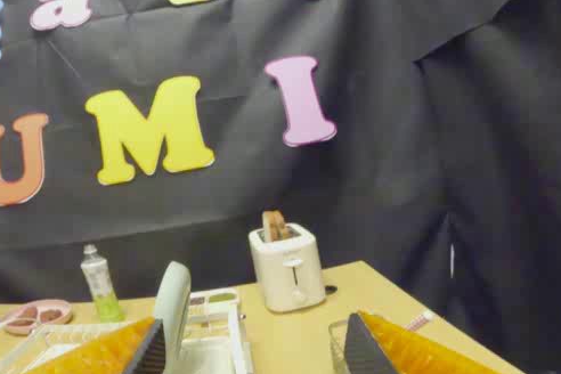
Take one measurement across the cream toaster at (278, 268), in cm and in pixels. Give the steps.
True span ≈ 12.9 cm
Edge pixels: (255, 273), (319, 262)
Span in the image = sqrt((319 - 255)^2 + (273 - 262)^2) = 65 px
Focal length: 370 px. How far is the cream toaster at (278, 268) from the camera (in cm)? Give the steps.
Depth = focal length * true span / span in the image = 370 * 12.9 / 65 = 73.4 cm
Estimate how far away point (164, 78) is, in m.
1.045
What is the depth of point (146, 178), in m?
1.023
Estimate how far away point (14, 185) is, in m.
0.961
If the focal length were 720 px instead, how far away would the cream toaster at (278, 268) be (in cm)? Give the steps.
Depth = focal length * true span / span in the image = 720 * 12.9 / 65 = 142.9 cm
